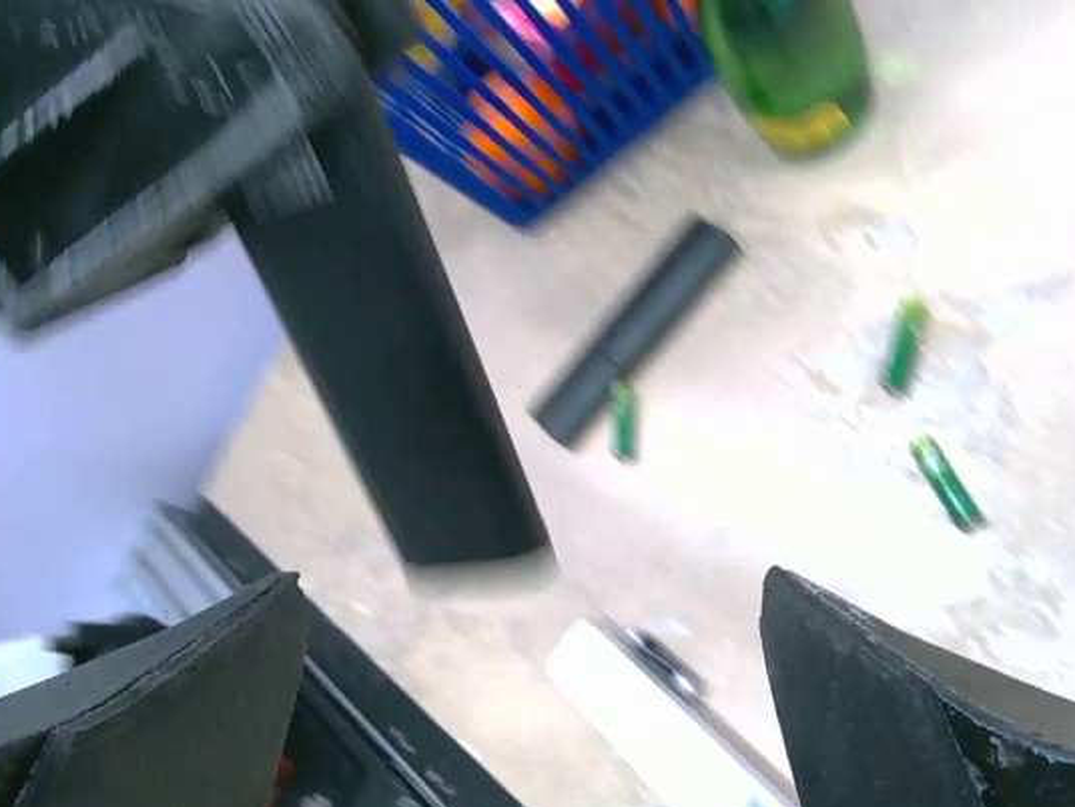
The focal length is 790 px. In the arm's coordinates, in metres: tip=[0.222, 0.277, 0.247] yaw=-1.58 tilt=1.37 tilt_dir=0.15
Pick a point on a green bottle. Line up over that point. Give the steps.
Green bottle: pixel (791, 59)
Going straight down, the gripper lands at: (878, 736)
Error right in the image ≈ 0.034 m (as if seen from straight overhead; perspective puts the point's pixel left of the landing spot)
Error up in the image ≈ 0.295 m
Image right, in the arm's axes = (cos(yaw), sin(yaw)) = (cos(-1.58), sin(-1.58)) = (-0.009, -1.000)
Image up, in the arm's axes = (-sin(yaw), cos(yaw)) = (1.000, -0.009)
Move = error right × image right + error up × image up = 0.034 × (-0.009, -1.000) + 0.295 × (1.000, -0.009) = (0.295, -0.037) m
Goal = tip + move = (0.222, 0.277) + (0.295, -0.037) = (0.517, 0.240) m
Length of the move = √(0.295² + (-0.037)²) = 0.297 m
Already lined up (within 0.02 m)? 0.297 ≥ 0.02, so no
